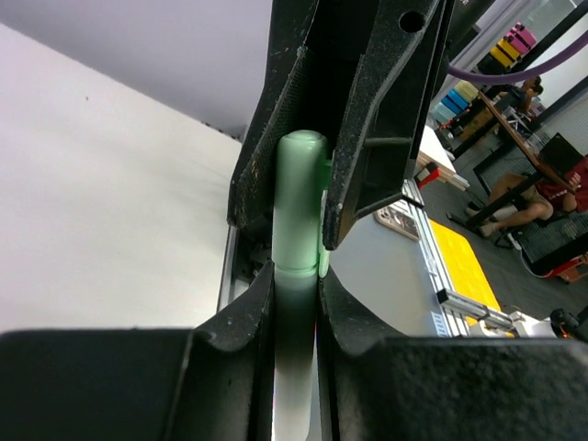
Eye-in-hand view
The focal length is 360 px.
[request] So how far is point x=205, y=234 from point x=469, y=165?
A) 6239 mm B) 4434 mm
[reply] B)
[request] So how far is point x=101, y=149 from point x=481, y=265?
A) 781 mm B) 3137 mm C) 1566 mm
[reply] B)
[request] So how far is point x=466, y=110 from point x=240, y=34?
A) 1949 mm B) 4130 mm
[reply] B)
